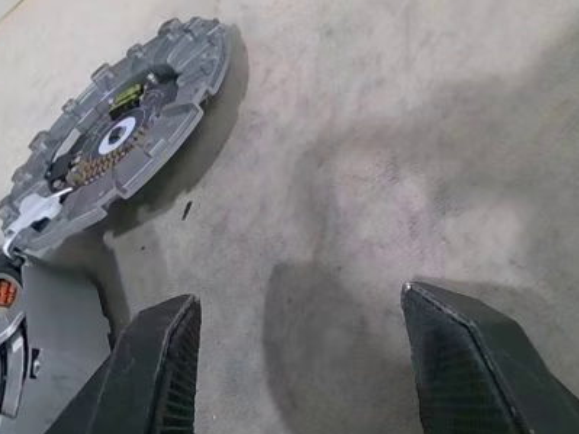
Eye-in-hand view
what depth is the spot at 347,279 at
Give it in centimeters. 11.6 centimeters
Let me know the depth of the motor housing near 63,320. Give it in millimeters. 152 millimeters
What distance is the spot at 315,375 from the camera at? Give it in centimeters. 11.0 centimeters
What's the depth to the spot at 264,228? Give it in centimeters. 13.5 centimeters
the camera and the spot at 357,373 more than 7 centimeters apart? yes
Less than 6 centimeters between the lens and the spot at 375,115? no
